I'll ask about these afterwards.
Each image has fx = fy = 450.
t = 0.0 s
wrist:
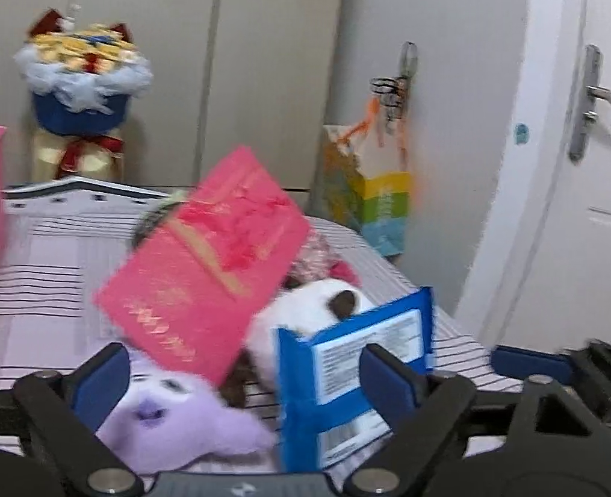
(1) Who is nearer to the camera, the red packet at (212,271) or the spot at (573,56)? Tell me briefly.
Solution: The red packet at (212,271) is closer.
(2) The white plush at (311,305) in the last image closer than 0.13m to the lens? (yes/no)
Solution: No.
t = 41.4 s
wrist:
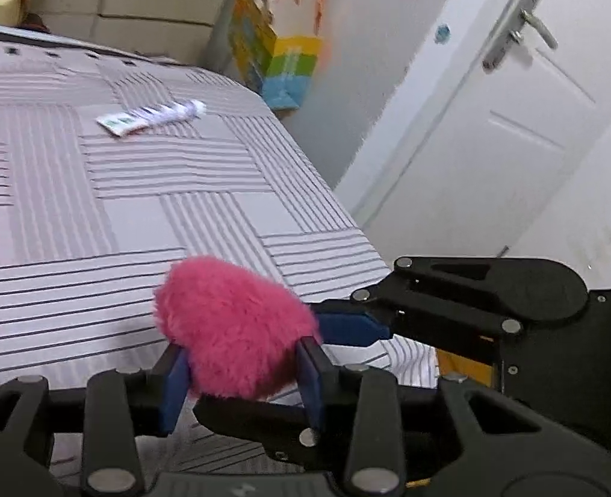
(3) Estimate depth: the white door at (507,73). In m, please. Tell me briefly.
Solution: I'd say 0.825m.
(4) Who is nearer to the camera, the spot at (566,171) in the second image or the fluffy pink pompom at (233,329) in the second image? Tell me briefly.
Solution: The fluffy pink pompom at (233,329) in the second image is in front.
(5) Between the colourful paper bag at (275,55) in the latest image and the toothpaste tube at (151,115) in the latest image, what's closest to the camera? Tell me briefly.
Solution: The toothpaste tube is nearer.
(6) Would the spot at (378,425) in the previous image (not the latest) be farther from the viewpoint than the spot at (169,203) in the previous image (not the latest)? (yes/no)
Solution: No.
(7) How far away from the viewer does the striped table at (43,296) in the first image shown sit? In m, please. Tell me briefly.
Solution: Close to 0.300m.
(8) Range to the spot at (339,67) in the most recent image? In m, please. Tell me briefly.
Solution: Close to 0.829m.
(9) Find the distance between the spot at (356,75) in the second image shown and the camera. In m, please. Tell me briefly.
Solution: The camera is 0.800m from the spot at (356,75) in the second image shown.
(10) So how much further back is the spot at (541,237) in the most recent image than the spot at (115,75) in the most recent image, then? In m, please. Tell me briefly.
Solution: My estimate is 0.997m.
